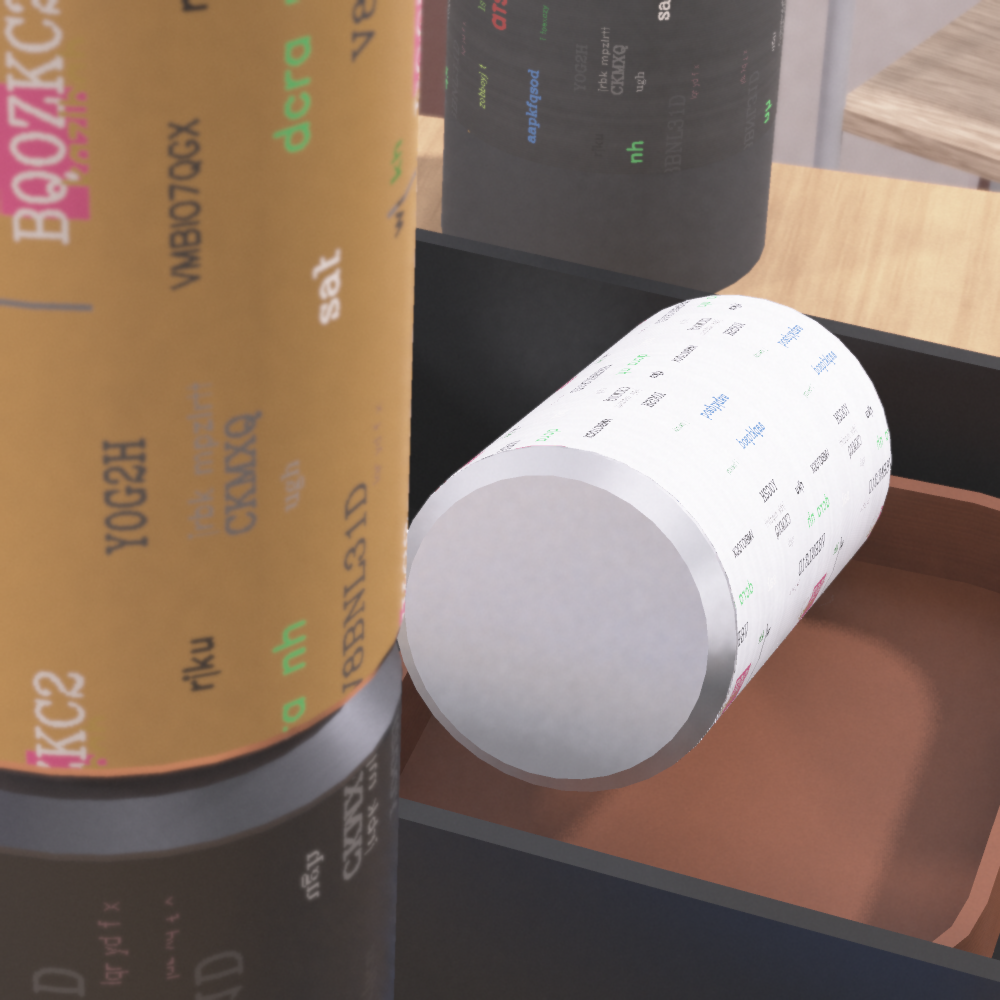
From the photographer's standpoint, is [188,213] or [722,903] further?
[722,903]

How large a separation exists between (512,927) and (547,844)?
0.018m

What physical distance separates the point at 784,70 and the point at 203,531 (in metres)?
2.362

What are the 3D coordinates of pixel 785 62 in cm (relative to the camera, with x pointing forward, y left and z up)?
(267.8, -21.5, 33.0)

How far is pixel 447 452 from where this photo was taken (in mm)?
827

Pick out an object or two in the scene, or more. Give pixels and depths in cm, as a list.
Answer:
- can (642, 542): 63.0 cm

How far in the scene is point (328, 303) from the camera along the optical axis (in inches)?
13.84

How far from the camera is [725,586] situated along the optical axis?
0.631m

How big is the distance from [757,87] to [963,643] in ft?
0.720

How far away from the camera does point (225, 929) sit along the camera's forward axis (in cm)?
38.2

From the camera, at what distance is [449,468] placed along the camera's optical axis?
82.9cm

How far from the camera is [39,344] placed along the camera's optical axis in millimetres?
341

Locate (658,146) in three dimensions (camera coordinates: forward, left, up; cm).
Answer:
(90.2, -4.0, 9.0)

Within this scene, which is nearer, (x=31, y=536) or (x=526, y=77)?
(x=31, y=536)

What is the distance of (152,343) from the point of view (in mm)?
342

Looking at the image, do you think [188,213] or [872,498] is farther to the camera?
[872,498]

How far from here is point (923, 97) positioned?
1987 millimetres

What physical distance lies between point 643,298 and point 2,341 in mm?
452
